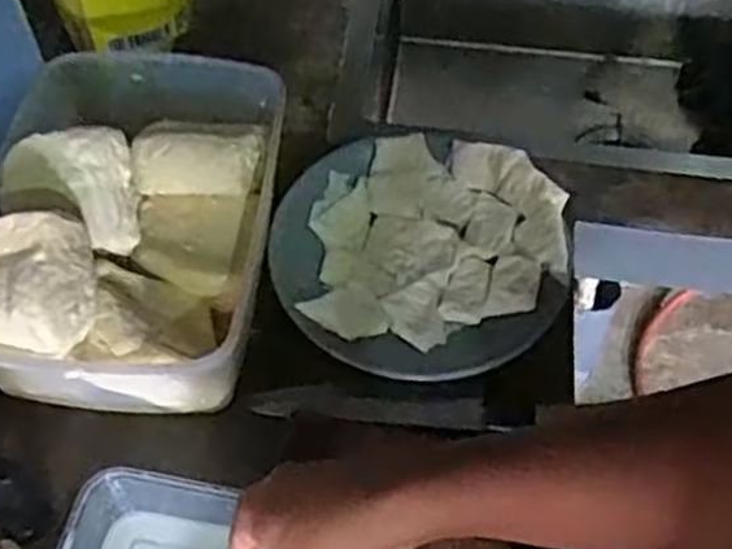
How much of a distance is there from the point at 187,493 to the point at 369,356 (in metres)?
0.152

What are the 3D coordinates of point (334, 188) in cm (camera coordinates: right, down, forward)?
(-2.5, -6.7, 72.0)

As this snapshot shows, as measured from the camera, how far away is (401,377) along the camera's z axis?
628 millimetres

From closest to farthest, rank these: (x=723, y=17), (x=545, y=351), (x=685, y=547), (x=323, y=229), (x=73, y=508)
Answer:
(x=685, y=547)
(x=73, y=508)
(x=545, y=351)
(x=323, y=229)
(x=723, y=17)

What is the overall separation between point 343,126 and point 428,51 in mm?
413

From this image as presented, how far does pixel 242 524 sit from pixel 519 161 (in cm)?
36.6

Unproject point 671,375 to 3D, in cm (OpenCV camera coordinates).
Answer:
(51.7, 17.1, 155.5)

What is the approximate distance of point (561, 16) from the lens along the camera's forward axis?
3.697 ft

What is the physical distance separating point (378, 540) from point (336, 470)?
4.3cm

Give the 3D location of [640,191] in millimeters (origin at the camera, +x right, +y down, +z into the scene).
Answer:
(227, -69, 761)

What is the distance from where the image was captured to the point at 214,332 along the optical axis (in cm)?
64.4

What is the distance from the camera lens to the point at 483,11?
1138 mm

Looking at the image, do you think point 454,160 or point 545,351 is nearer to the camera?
point 545,351

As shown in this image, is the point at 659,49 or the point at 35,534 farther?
the point at 659,49

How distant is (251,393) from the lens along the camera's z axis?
2.099ft

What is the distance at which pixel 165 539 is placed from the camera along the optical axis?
57.7 centimetres

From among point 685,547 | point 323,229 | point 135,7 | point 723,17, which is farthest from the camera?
point 723,17

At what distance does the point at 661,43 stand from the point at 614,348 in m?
0.614

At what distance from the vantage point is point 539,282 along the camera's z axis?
0.666 metres

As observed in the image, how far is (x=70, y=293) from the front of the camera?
1.816ft

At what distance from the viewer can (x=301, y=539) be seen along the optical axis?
0.442 meters

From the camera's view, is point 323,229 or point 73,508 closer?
point 73,508

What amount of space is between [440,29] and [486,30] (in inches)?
2.23
